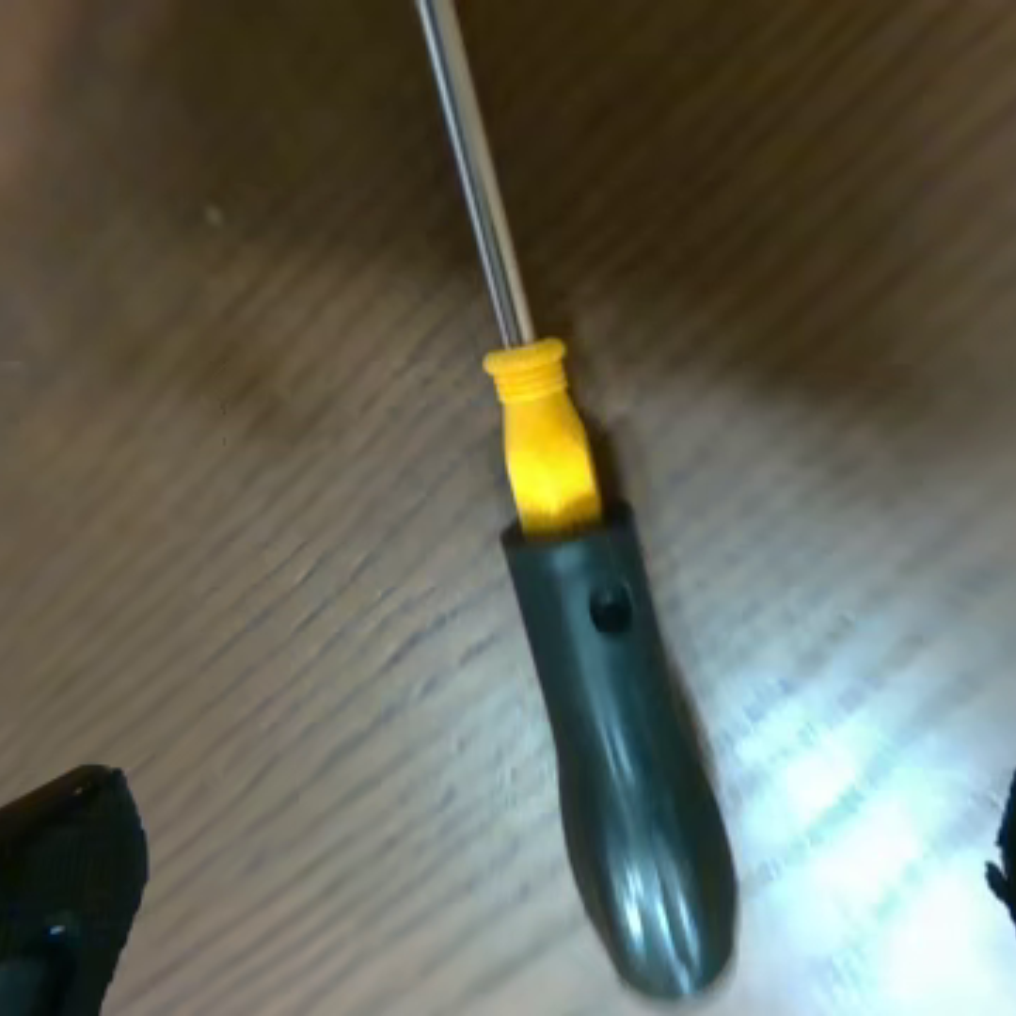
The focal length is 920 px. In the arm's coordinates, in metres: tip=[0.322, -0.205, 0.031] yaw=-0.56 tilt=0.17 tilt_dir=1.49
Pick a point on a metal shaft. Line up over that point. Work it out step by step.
Metal shaft: pixel (444, 74)
Spot straight below the gripper: (569, 714)
Offset right in the image ≈ -0.017 m
Offset up in the image ≈ 0.080 m
Image right, in the arm's axes = (cos(yaw), sin(yaw)) = (cos(-0.56), sin(-0.56)) = (0.847, -0.531)
Image up, in the arm's axes = (-sin(yaw), cos(yaw)) = (0.531, 0.847)
Move = offset right × image right + offset up × image up = -0.017 × (0.847, -0.531) + 0.080 × (0.531, 0.847) = (0.028, 0.077) m
New position = tip + move = (0.322, -0.205) + (0.028, 0.077) = (0.350, -0.128) m
Distance to move = √(0.028² + 0.077²) = 0.082 m
Lined up already (within 0.02 m)? 0.082 ≥ 0.02, so no
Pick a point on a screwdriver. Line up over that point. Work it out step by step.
Screwdriver: pixel (639, 805)
Spot straight below the gripper: (569, 714)
Offset right in the image ≈ 0.009 m
Offset up in the image ≈ -0.013 m
Image right, in the arm's axes = (cos(yaw), sin(yaw)) = (cos(-0.56), sin(-0.56)) = (0.847, -0.531)
Image up, in the arm's axes = (-sin(yaw), cos(yaw)) = (0.531, 0.847)
Move = offset right × image right + offset up × image up = 0.009 × (0.847, -0.531) + (-0.013) × (0.531, 0.847) = (0.001, -0.016) m
New position = tip + move = (0.322, -0.205) + (0.001, -0.016) = (0.323, -0.221) m
Distance to move = √(0.001² + (-0.016)²) = 0.016 m
Lined up already (within 0.02 m)? 0.016 < 0.02, so yes
